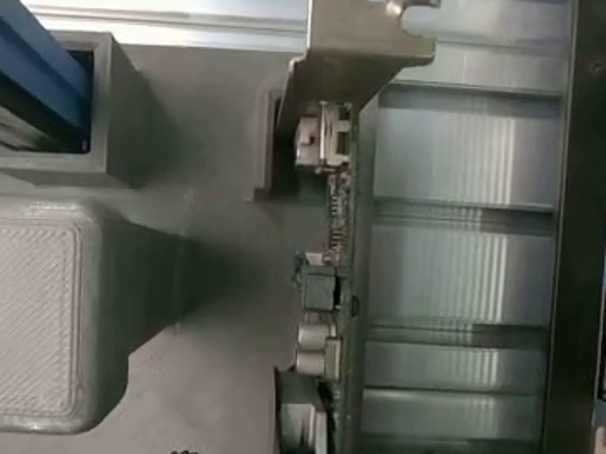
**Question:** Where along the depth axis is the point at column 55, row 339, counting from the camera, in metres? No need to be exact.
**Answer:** about 0.07m

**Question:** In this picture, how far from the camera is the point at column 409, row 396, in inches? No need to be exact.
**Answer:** about 9in

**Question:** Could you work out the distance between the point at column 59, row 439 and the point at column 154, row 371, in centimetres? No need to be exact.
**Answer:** about 4cm

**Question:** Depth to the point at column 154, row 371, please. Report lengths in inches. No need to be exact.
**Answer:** about 8in

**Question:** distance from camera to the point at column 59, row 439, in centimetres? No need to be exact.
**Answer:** about 21cm

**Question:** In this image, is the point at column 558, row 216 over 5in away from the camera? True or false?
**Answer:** true

